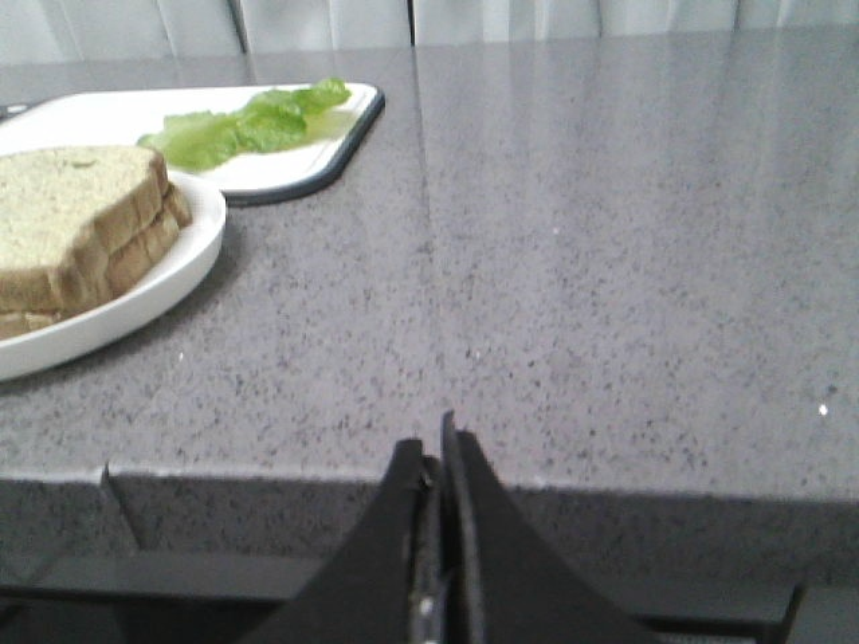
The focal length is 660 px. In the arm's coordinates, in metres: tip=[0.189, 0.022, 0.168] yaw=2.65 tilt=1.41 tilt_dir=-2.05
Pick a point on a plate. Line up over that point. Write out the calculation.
Plate: at (75, 336)
Going straight down, the gripper lands: below the picture
Offset right in the picture ≈ -0.134 m
Offset up in the picture ≈ 0.120 m
Picture right, in the arm's axes = (cos(yaw), sin(yaw)) = (cos(2.65), sin(2.65)) = (-0.882, 0.472)
Picture up, in the arm's axes = (-sin(yaw), cos(yaw)) = (-0.472, -0.882)
Move = offset right · picture right + offset up · picture up = -0.134 · (-0.882, 0.472) + 0.120 · (-0.472, -0.882) = (0.062, -0.169) m
Target = tip + move = (0.189, 0.022) + (0.062, -0.169) = (0.251, -0.147) m
Distance to move = √(0.062² + (-0.169)²) = 0.180 m
Lined up before moving (within 0.02 m)? 0.180 ≥ 0.02, so no
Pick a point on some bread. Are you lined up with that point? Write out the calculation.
Bread: at (90, 215)
Going straight down, the gripper lands: below the picture
Offset right in the picture ≈ -0.143 m
Offset up in the picture ≈ 0.174 m
Picture right, in the arm's axes = (cos(yaw), sin(yaw)) = (cos(2.65), sin(2.65)) = (-0.882, 0.472)
Picture up, in the arm's axes = (-sin(yaw), cos(yaw)) = (-0.472, -0.882)
Move = offset right · picture right + offset up · picture up = -0.143 · (-0.882, 0.472) + 0.174 · (-0.472, -0.882) = (0.044, -0.221) m
Target = tip + move = (0.189, 0.022) + (0.044, -0.221) = (0.233, -0.199) m
Distance to move = √(0.044² + (-0.221)²) = 0.225 m
Lined up (within 0.02 m)? 0.225 ≥ 0.02, so no
